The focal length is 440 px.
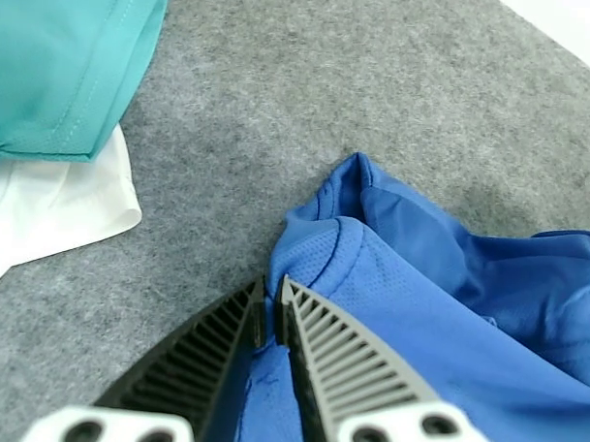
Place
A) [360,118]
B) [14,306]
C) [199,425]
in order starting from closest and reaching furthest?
[199,425], [14,306], [360,118]

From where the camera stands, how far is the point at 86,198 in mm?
171

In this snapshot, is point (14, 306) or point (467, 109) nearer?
point (14, 306)

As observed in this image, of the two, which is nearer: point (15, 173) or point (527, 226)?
point (15, 173)

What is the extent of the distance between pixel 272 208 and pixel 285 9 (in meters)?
0.107

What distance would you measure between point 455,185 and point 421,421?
19.4 centimetres

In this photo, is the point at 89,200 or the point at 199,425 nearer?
the point at 199,425

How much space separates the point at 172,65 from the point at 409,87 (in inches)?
5.08

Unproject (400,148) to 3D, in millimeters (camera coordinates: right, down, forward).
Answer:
(57, -39, 240)

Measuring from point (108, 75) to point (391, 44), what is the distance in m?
0.155

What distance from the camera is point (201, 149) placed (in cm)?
20.1

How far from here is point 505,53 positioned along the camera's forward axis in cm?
27.9

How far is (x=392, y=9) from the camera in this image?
25.5 centimetres

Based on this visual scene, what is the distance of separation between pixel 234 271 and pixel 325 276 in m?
0.062

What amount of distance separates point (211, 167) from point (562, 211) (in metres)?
0.214

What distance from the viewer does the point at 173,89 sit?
0.202 meters

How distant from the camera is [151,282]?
0.603 feet

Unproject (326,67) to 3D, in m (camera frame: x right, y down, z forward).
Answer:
(0.016, -0.081, 0.233)

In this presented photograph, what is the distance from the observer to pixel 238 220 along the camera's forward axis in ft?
0.662

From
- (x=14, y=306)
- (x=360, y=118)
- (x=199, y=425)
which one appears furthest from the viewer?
(x=360, y=118)

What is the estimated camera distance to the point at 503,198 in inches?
10.21

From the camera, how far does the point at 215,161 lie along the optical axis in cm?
20.3

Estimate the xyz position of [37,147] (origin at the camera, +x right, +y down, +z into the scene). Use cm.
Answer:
(-9.3, -2.6, 15.8)
